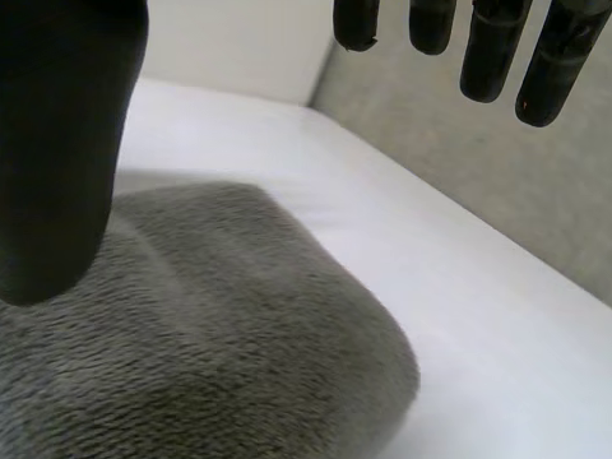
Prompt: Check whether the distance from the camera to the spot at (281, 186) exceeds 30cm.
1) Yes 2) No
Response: 1

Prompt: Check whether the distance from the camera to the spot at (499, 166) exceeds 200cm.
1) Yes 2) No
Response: 2

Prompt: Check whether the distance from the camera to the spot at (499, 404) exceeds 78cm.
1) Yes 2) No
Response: 2

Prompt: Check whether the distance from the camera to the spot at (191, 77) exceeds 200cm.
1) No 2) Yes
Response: 1

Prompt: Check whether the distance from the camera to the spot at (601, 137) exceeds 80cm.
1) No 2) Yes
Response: 1

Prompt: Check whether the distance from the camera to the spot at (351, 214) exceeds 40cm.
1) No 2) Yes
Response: 2

